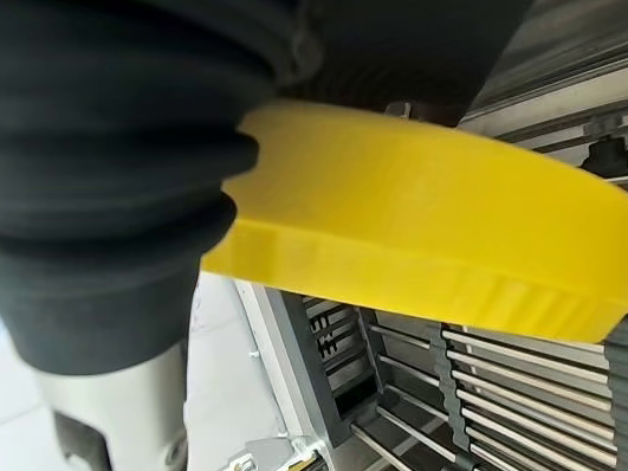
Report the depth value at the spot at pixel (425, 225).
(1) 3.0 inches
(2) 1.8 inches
1
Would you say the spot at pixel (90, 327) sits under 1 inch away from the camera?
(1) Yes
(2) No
2
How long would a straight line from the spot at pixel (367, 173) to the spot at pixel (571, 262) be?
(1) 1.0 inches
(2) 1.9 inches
2
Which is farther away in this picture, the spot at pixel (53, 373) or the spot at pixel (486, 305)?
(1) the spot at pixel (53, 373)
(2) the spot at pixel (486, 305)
2
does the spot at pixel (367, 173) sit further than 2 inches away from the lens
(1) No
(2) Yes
2
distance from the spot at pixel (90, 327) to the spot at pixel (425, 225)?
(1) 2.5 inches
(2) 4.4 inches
1
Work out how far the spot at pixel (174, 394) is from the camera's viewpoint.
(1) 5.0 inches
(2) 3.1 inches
2
